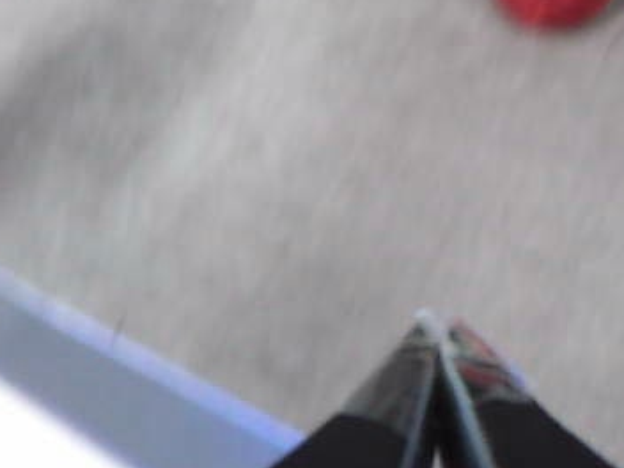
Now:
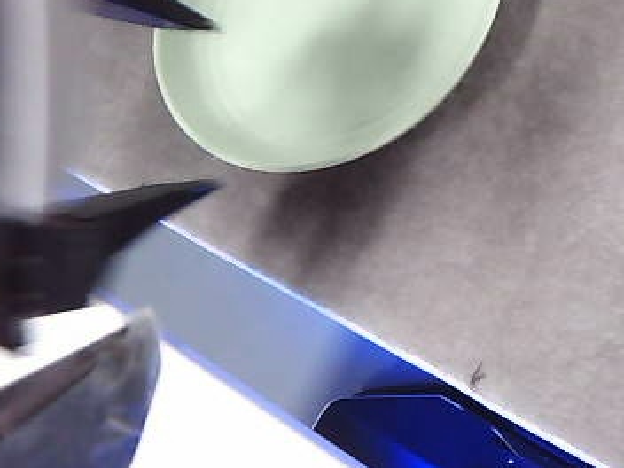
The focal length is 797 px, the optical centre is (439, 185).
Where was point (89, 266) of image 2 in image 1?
moved
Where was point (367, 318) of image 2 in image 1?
hidden
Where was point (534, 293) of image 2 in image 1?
hidden
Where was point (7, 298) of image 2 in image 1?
moved
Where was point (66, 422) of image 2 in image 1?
on the gripper
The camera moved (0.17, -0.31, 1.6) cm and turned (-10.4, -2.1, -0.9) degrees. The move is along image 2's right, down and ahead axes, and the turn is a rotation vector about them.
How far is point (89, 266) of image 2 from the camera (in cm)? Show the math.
In image 1: it moved, so can't triangulate
Estimated depth ≈ 25.8 cm
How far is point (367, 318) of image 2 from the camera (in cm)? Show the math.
In image 1: hidden, so can't triangulate
Estimated depth ≈ 36.8 cm
